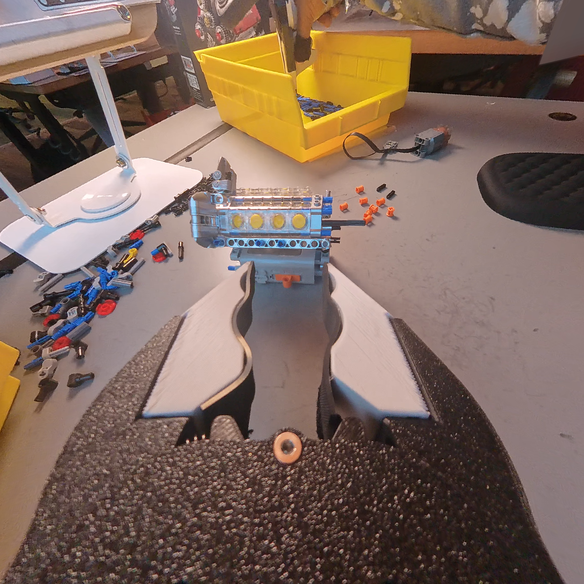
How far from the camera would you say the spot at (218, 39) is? 48.6 cm.
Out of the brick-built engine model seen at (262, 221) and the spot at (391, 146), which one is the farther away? The spot at (391, 146).
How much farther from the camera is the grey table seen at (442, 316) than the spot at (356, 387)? 12.8 cm.
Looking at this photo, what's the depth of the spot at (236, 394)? 6.8 cm.
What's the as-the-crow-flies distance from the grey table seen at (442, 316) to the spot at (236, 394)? 18.8 cm.
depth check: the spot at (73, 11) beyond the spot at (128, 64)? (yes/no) No.
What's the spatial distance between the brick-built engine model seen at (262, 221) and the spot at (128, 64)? 188.4 cm.
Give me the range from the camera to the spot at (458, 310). 19.9 cm.
